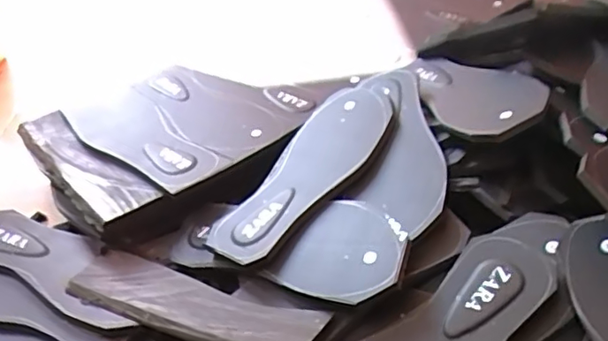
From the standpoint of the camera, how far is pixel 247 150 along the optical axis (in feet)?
2.082

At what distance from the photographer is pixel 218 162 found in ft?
2.069

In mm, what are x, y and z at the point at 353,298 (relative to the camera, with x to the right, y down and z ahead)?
(41, 105, 476)

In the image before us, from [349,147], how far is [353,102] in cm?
7.4

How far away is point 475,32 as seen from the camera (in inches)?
25.30

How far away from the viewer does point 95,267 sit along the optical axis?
57.9 cm

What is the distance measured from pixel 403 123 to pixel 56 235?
1.280ft

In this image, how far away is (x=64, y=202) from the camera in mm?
650

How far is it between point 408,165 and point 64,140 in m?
0.423

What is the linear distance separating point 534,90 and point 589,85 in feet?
0.173

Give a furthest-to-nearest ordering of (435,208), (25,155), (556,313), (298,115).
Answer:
(25,155)
(298,115)
(435,208)
(556,313)

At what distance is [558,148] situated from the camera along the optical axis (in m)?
0.539

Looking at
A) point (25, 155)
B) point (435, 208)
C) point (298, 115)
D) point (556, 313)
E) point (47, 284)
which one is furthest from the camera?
point (25, 155)

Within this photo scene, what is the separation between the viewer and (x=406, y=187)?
53.7 cm

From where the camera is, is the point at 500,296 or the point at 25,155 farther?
the point at 25,155

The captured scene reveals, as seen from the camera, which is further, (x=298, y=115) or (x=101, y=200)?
(x=298, y=115)

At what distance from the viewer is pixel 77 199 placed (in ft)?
2.040

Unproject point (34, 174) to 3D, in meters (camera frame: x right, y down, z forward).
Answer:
(-0.395, 0.006, 0.848)

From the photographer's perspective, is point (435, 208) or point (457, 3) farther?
point (457, 3)

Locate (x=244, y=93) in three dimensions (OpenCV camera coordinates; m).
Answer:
(-0.078, -0.100, 0.756)

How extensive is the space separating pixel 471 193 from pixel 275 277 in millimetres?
197

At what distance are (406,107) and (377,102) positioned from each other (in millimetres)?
37

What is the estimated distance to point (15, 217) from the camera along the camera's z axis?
649 mm
